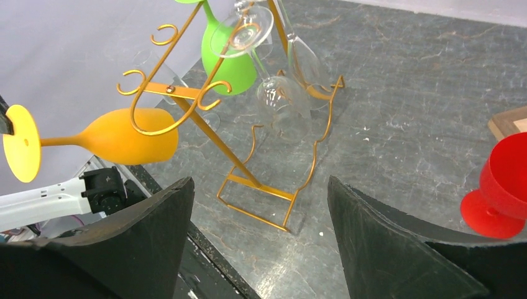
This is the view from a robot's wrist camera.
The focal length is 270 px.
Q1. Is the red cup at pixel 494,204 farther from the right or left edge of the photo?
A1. left

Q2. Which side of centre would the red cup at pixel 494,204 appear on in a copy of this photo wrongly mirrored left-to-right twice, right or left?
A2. right

